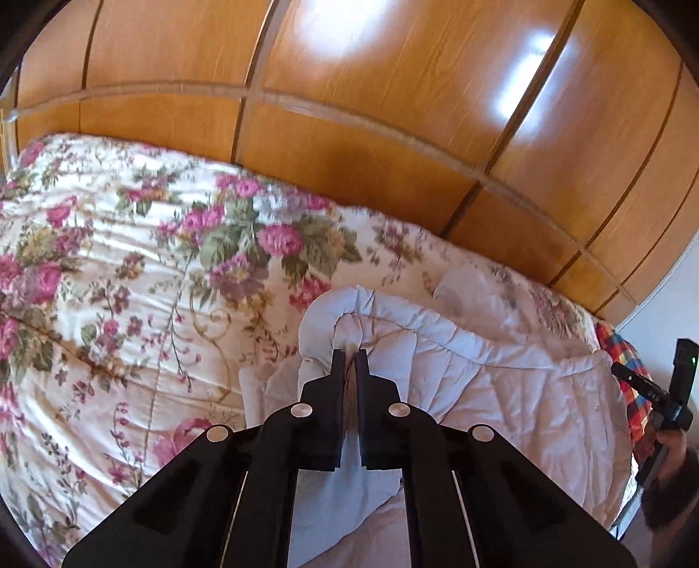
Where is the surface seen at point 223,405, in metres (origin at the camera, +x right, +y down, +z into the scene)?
(-0.095, 0.086, 0.175)

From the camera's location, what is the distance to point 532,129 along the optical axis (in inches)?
12.33

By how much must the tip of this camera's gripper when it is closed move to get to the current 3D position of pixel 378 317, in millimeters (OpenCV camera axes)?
(18, -19, 33)

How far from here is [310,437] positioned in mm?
70

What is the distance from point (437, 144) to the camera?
360 mm

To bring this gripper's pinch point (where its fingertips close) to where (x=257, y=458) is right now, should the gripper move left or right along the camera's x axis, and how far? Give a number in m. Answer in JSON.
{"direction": "left", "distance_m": 0.023}

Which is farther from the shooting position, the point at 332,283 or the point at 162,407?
the point at 332,283

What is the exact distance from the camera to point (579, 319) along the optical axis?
1.698ft

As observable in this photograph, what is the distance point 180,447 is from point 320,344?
0.436 ft

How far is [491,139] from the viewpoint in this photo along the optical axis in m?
0.34

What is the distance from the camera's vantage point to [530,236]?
18.86 inches

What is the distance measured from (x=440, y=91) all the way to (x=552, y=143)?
233 mm

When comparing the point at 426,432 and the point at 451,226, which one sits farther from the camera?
the point at 451,226

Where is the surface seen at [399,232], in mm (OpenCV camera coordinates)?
(75, -90, 398)

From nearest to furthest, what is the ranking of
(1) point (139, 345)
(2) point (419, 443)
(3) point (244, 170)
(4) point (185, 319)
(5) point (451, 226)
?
1. (2) point (419, 443)
2. (1) point (139, 345)
3. (4) point (185, 319)
4. (3) point (244, 170)
5. (5) point (451, 226)

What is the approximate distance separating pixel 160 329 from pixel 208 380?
65mm

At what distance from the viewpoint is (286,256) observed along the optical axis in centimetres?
29.3

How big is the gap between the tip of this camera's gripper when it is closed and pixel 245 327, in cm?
13.1

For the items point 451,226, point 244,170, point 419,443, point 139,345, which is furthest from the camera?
point 451,226

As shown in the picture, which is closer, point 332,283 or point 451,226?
point 332,283

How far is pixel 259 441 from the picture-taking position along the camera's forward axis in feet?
0.20

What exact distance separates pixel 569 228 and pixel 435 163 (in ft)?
1.24

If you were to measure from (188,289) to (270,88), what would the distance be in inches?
11.70

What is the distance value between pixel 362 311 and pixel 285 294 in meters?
0.13

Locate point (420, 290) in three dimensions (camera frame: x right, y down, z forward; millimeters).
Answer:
(90, -1, 333)

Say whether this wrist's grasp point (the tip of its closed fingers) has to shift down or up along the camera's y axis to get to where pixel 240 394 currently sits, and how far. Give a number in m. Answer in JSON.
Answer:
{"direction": "down", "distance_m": 0.045}

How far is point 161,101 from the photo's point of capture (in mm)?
269
